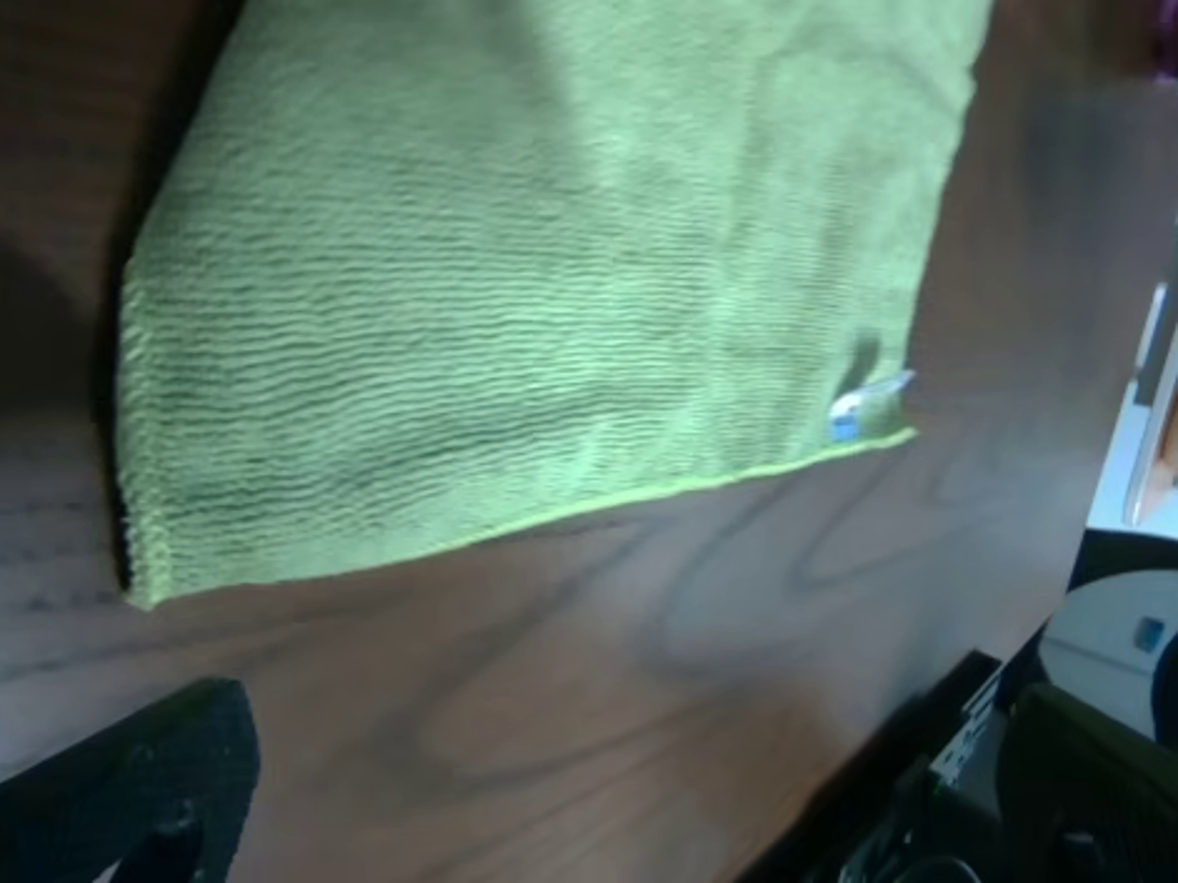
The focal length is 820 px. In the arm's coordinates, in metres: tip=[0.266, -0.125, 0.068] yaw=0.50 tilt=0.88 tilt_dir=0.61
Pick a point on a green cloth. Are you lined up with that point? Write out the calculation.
Green cloth: pixel (526, 266)
Going straight down, the gripper lands at: (295, 534)
Gap right in the image ≈ 0.064 m
Gap up in the image ≈ 0.037 m
Image right, in the arm's axes = (cos(yaw), sin(yaw)) = (cos(0.50), sin(0.50)) = (0.878, 0.479)
Image up, in the arm's axes = (-sin(yaw), cos(yaw)) = (-0.479, 0.878)
Move = gap right * image right + gap up * image up = 0.064 * (0.878, 0.479) + 0.037 * (-0.479, 0.878) = (0.038, 0.063) m
Goal = tip + move = (0.266, -0.125) + (0.038, 0.063) = (0.304, -0.062) m
Length of the move = sqrt(0.038^2 + 0.063^2) = 0.074 m
Lined up (within 0.02 m)? 0.074 >= 0.02, so no
